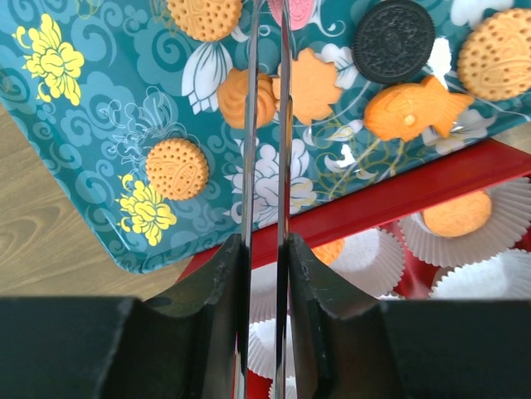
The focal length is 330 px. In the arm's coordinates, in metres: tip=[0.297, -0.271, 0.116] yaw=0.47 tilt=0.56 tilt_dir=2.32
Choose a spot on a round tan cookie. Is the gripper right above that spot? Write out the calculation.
Round tan cookie: pixel (176, 164)
Spot straight below the gripper: (288, 181)
Error right in the picture ≈ -0.082 m
Error up in the picture ≈ 0.013 m
Picture right, in the arm's axes = (cos(yaw), sin(yaw)) = (cos(0.47), sin(0.47)) = (0.892, 0.453)
Picture up, in the arm's axes = (-sin(yaw), cos(yaw)) = (-0.453, 0.892)
Move = error right * picture right + error up * picture up = -0.082 * (0.892, 0.453) + 0.013 * (-0.453, 0.892) = (-0.079, -0.026) m
New position = tip + move = (0.297, -0.271) + (-0.079, -0.026) = (0.218, -0.297) m
Distance to move = sqrt((-0.079)^2 + (-0.026)^2) = 0.083 m
Lined up (within 0.02 m)? 0.083 >= 0.02, so no
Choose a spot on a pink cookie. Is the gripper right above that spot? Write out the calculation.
Pink cookie: pixel (299, 12)
Spot straight below the gripper: (288, 181)
Error right in the picture ≈ 0.006 m
Error up in the picture ≈ 0.109 m
Picture right, in the arm's axes = (cos(yaw), sin(yaw)) = (cos(0.47), sin(0.47)) = (0.892, 0.453)
Picture up, in the arm's axes = (-sin(yaw), cos(yaw)) = (-0.453, 0.892)
Move = error right * picture right + error up * picture up = 0.006 * (0.892, 0.453) + 0.109 * (-0.453, 0.892) = (-0.044, 0.100) m
New position = tip + move = (0.297, -0.271) + (-0.044, 0.100) = (0.253, -0.171) m
Distance to move = sqrt((-0.044)^2 + 0.100^2) = 0.109 m
Lined up (within 0.02 m)? 0.109 >= 0.02, so no
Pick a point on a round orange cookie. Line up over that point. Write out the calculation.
Round orange cookie: pixel (460, 216)
Spot straight below the gripper: (288, 181)
Error right in the picture ≈ 0.120 m
Error up in the picture ≈ -0.017 m
Picture right, in the arm's axes = (cos(yaw), sin(yaw)) = (cos(0.47), sin(0.47)) = (0.892, 0.453)
Picture up, in the arm's axes = (-sin(yaw), cos(yaw)) = (-0.453, 0.892)
Move = error right * picture right + error up * picture up = 0.120 * (0.892, 0.453) + (-0.017) * (-0.453, 0.892) = (0.115, 0.039) m
New position = tip + move = (0.297, -0.271) + (0.115, 0.039) = (0.412, -0.232) m
Distance to move = sqrt(0.115^2 + 0.039^2) = 0.121 m
Lined up already (within 0.02 m)? 0.121 >= 0.02, so no
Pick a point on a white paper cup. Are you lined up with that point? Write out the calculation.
White paper cup: pixel (506, 226)
Spot straight below the gripper: (288, 181)
Error right in the picture ≈ 0.145 m
Error up in the picture ≈ -0.019 m
Picture right, in the arm's axes = (cos(yaw), sin(yaw)) = (cos(0.47), sin(0.47)) = (0.892, 0.453)
Picture up, in the arm's axes = (-sin(yaw), cos(yaw)) = (-0.453, 0.892)
Move = error right * picture right + error up * picture up = 0.145 * (0.892, 0.453) + (-0.019) * (-0.453, 0.892) = (0.138, 0.049) m
New position = tip + move = (0.297, -0.271) + (0.138, 0.049) = (0.435, -0.222) m
Distance to move = sqrt(0.138^2 + 0.049^2) = 0.146 m
Lined up (within 0.02 m)? 0.146 >= 0.02, so no
